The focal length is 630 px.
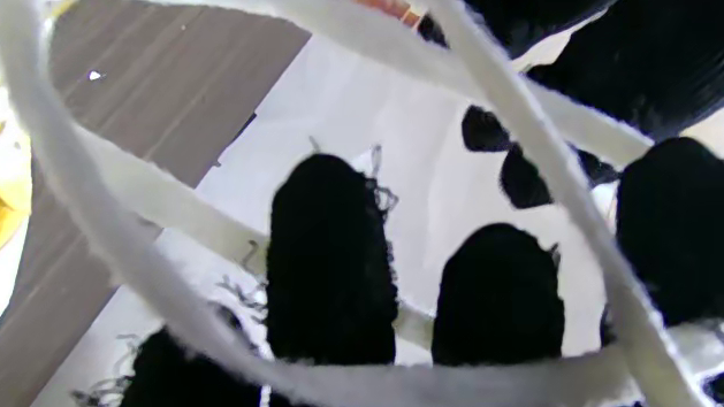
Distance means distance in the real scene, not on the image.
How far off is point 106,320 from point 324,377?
404mm

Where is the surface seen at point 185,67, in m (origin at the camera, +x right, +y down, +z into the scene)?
(-0.101, -0.078, 0.394)

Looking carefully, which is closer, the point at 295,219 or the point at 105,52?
the point at 295,219

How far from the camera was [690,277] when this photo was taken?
7.3 centimetres

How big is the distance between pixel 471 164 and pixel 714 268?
51.7cm

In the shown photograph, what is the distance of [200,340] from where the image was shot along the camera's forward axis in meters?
0.09

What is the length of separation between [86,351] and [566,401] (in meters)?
0.41

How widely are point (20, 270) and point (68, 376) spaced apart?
0.13 meters

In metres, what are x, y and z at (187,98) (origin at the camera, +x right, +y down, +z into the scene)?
(-0.105, -0.063, 0.412)

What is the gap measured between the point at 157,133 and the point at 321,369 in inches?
13.32

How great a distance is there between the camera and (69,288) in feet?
1.27

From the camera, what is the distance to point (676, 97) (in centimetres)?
15.9

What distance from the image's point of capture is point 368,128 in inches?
22.38

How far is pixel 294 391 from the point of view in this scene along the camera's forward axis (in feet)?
0.27

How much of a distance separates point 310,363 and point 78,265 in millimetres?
344

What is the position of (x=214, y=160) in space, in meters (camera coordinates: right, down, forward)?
(-0.112, -0.031, 0.513)

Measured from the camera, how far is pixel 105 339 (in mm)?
438

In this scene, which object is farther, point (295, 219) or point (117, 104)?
point (117, 104)

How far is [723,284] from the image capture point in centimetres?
6.8

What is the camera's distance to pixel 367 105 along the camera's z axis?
0.58m
